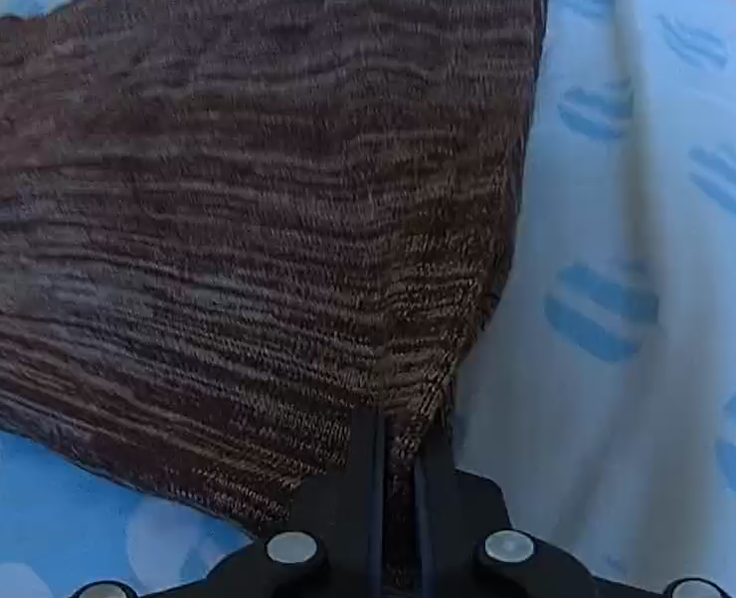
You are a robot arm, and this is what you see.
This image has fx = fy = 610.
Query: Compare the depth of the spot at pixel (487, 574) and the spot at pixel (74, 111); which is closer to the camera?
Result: The spot at pixel (487, 574), by the look of it.
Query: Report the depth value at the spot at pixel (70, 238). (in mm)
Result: It's about 183 millimetres away.
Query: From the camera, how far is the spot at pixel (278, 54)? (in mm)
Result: Approximately 204 millimetres.
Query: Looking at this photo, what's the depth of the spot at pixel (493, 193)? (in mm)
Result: Roughly 150 millimetres from the viewpoint.
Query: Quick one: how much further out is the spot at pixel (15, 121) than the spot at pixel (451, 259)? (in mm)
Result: 98 millimetres farther.
